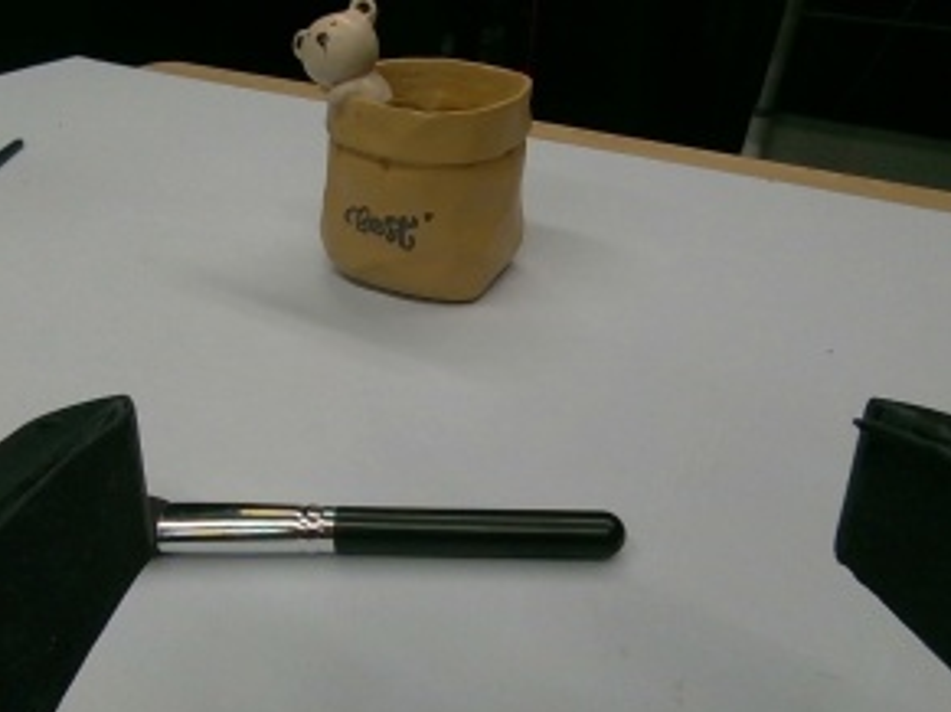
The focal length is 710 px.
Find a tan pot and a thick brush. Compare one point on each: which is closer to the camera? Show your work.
Tan pot: pixel (433, 181), depth ~ 25.4 cm
Thick brush: pixel (390, 534), depth ~ 17.9 cm
Compare the depths: 17.9 < 25.4
Closer: thick brush
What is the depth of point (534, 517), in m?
0.181
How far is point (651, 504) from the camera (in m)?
0.198
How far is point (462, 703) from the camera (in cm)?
15.3
